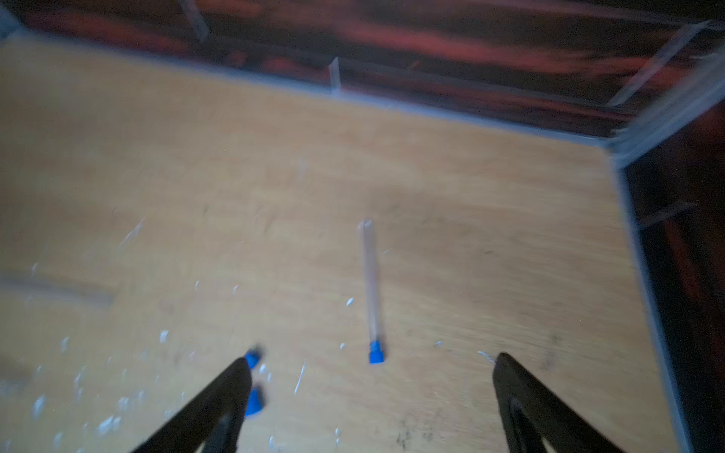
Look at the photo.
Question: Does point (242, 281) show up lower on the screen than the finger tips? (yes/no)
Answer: No.

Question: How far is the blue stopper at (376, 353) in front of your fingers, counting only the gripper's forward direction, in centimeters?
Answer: Around 12.3 cm.

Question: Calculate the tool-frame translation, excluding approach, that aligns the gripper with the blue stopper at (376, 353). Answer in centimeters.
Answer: 0.8 cm to the right; 14.9 cm down.

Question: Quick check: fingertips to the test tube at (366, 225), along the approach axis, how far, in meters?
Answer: Around 0.243 m.

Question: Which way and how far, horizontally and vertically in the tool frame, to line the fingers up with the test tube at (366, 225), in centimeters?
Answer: 0.3 cm to the left; 6.6 cm down.

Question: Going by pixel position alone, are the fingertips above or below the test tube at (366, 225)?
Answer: Below.

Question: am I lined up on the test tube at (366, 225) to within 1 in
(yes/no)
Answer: No.

